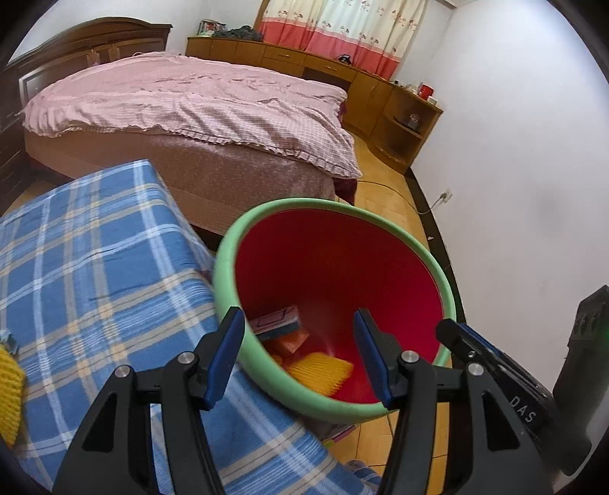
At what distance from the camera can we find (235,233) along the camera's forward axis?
0.190 m

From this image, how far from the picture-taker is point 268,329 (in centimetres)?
34.2

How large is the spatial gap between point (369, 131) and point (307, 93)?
1.591 metres

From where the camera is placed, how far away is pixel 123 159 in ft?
1.899

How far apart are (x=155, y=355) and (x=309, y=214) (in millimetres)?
218

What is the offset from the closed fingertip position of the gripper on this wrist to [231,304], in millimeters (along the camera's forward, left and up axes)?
(16, 46, 0)

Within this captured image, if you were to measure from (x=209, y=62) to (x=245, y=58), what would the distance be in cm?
92.0

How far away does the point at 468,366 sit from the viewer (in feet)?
0.207

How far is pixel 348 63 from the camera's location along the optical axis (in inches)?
84.75

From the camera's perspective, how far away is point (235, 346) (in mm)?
96

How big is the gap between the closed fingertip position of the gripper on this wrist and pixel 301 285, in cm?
23.1

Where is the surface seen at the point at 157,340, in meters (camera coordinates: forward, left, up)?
(0.141, 0.107, -0.066)

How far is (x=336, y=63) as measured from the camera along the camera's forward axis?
203.7cm

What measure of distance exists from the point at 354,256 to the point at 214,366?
0.884 feet

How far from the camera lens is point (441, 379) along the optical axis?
65 mm

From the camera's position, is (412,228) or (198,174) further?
(412,228)

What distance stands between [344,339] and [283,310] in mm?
120

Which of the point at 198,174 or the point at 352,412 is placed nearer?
the point at 352,412

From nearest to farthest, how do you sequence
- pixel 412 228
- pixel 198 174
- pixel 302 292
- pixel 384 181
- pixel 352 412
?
pixel 352 412, pixel 302 292, pixel 198 174, pixel 412 228, pixel 384 181

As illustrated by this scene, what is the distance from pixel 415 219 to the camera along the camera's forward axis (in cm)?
157.8

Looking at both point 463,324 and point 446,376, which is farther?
point 463,324

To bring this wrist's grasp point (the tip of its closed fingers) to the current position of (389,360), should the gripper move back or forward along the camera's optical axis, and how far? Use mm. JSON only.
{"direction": "back", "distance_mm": 55}

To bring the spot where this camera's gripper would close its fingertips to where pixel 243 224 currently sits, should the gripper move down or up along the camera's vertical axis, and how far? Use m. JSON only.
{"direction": "up", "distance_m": 0.059}

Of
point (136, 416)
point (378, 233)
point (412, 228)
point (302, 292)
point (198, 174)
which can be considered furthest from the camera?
point (412, 228)

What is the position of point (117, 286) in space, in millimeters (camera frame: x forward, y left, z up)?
(153, 158, -29)

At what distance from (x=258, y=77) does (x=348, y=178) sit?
115.6cm

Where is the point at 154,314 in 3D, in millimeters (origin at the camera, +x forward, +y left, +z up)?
(153, 115, -49)
